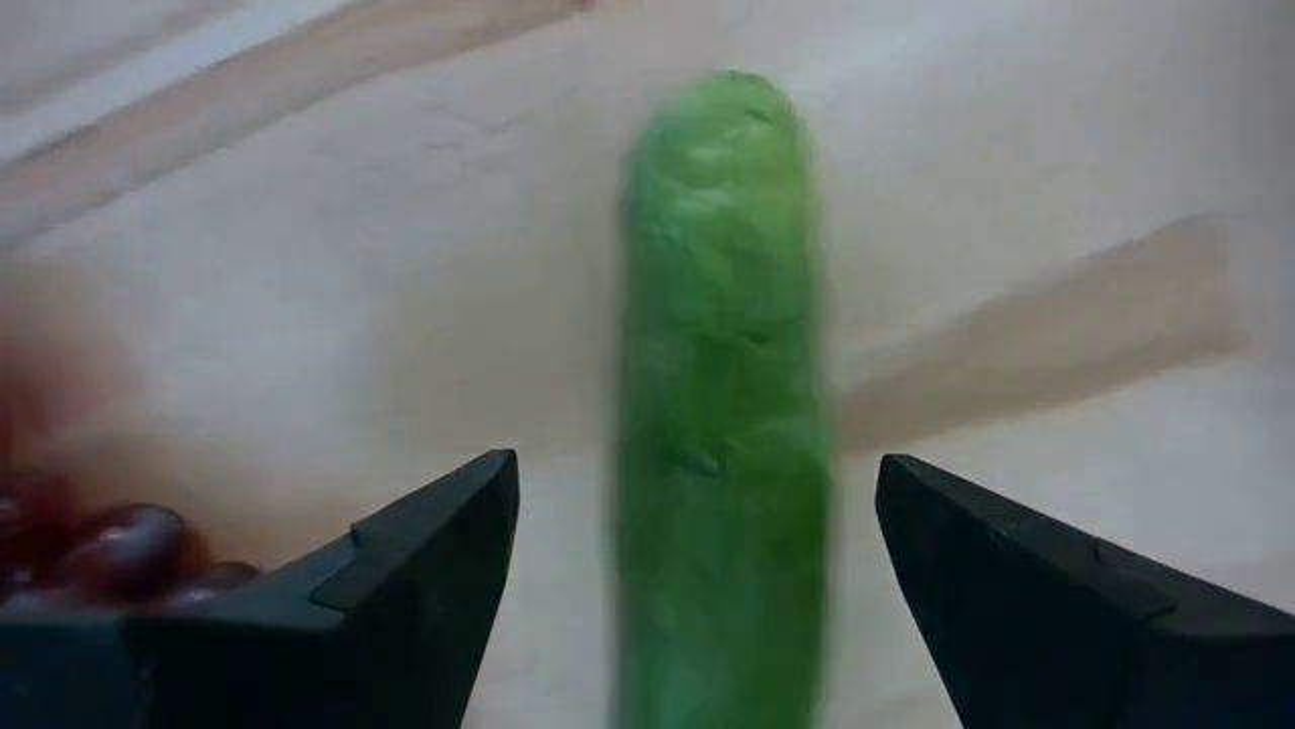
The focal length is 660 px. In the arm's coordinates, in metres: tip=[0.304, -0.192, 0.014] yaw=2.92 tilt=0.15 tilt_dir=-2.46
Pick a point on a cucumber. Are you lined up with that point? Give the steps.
Cucumber: at (723, 385)
Going straight down, the gripper lands at: (707, 473)
Gap right in the picture ~ 0.003 m
Gap up in the picture ~ 0.016 m
Picture right, in the arm's axes = (cos(yaw), sin(yaw)) = (cos(2.92), sin(2.92)) = (-0.976, 0.220)
Picture up, in the arm's axes = (-sin(yaw), cos(yaw)) = (-0.220, -0.976)
Move = gap right * picture right + gap up * picture up = 0.003 * (-0.976, 0.220) + 0.016 * (-0.220, -0.976) = (-0.006, -0.015) m
Target = tip + move = (0.304, -0.192) + (-0.006, -0.015) = (0.298, -0.207) m
Length of the move = sqrt((-0.006)**2 + (-0.015)**2) = 0.016 m
Lined up (within 0.02 m)? 0.016 < 0.02, so yes
